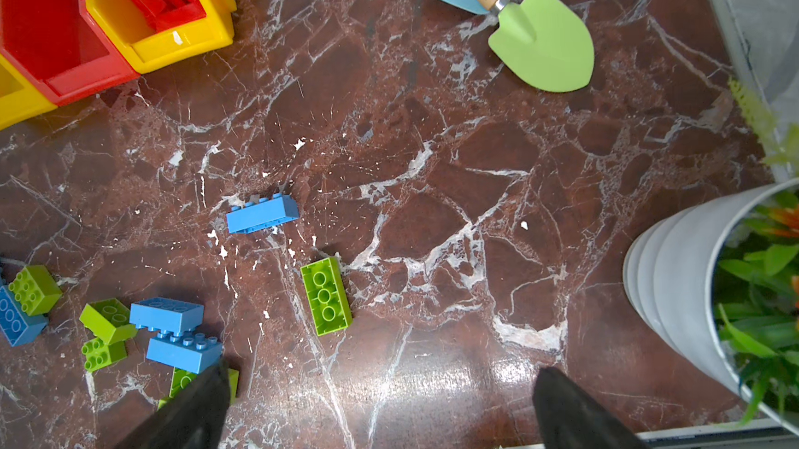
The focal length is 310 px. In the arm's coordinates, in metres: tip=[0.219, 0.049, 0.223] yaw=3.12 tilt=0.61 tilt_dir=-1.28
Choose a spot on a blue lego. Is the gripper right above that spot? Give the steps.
Blue lego: at (264, 213)
Spot straight below the gripper: (420, 282)
Offset right in the picture ≈ -0.150 m
Offset up in the picture ≈ 0.065 m
Picture right, in the arm's axes = (cos(yaw), sin(yaw)) = (cos(3.12), sin(3.12)) = (-1.000, 0.022)
Picture up, in the arm's axes = (-sin(yaw), cos(yaw)) = (-0.022, -1.000)
Move = offset right * picture right + offset up * picture up = -0.150 * (-1.000, 0.022) + 0.065 * (-0.022, -1.000) = (0.149, -0.068) m
New position = tip + move = (0.219, 0.049) + (0.149, -0.068) = (0.368, -0.019) m
Length of the move = sqrt(0.149^2 + (-0.068)^2) = 0.164 m
Lined up (within 0.02 m)? 0.164 >= 0.02, so no
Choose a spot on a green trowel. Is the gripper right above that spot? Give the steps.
Green trowel: at (540, 42)
Spot straight below the gripper: (420, 282)
Offset right in the picture ≈ 0.119 m
Offset up in the picture ≈ 0.216 m
Picture right, in the arm's axes = (cos(yaw), sin(yaw)) = (cos(3.12), sin(3.12)) = (-1.000, 0.022)
Picture up, in the arm's axes = (-sin(yaw), cos(yaw)) = (-0.022, -1.000)
Move = offset right * picture right + offset up * picture up = 0.119 * (-1.000, 0.022) + 0.216 * (-0.022, -1.000) = (-0.124, -0.213) m
New position = tip + move = (0.219, 0.049) + (-0.124, -0.213) = (0.095, -0.164) m
Length of the move = sqrt((-0.124)^2 + (-0.213)^2) = 0.246 m
Lined up (within 0.02 m)? 0.246 >= 0.02, so no
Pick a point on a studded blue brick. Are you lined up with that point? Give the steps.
Studded blue brick: at (174, 317)
Spot straight below the gripper: (420, 282)
Offset right in the picture ≈ -0.248 m
Offset up in the picture ≈ -0.032 m
Picture right, in the arm's axes = (cos(yaw), sin(yaw)) = (cos(3.12), sin(3.12)) = (-1.000, 0.022)
Picture up, in the arm's axes = (-sin(yaw), cos(yaw)) = (-0.022, -1.000)
Move = offset right * picture right + offset up * picture up = -0.248 * (-1.000, 0.022) + (-0.032) * (-0.022, -1.000) = (0.249, 0.027) m
New position = tip + move = (0.219, 0.049) + (0.249, 0.027) = (0.468, 0.076) m
Length of the move = sqrt(0.249^2 + 0.027^2) = 0.250 m
Lined up (within 0.02 m)? 0.250 >= 0.02, so no
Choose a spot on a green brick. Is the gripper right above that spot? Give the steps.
Green brick: at (325, 291)
Spot straight below the gripper: (420, 282)
Offset right in the picture ≈ -0.092 m
Offset up in the picture ≈ -0.007 m
Picture right, in the arm's axes = (cos(yaw), sin(yaw)) = (cos(3.12), sin(3.12)) = (-1.000, 0.022)
Picture up, in the arm's axes = (-sin(yaw), cos(yaw)) = (-0.022, -1.000)
Move = offset right * picture right + offset up * picture up = -0.092 * (-1.000, 0.022) + (-0.007) * (-0.022, -1.000) = (0.092, 0.005) m
New position = tip + move = (0.219, 0.049) + (0.092, 0.005) = (0.311, 0.054) m
Length of the move = sqrt(0.092^2 + 0.005^2) = 0.092 m
Lined up (within 0.02 m)? 0.092 >= 0.02, so no
